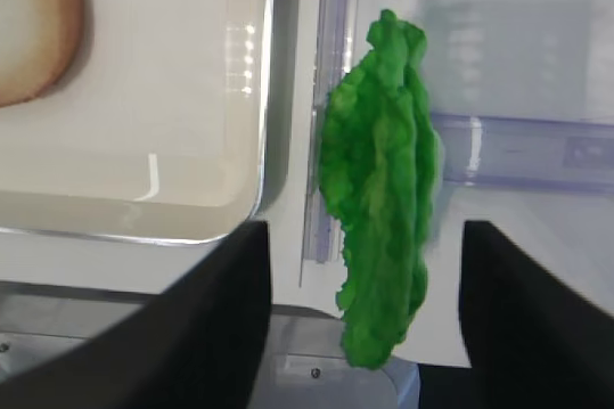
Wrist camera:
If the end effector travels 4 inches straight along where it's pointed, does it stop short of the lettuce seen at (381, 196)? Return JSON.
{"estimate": false}

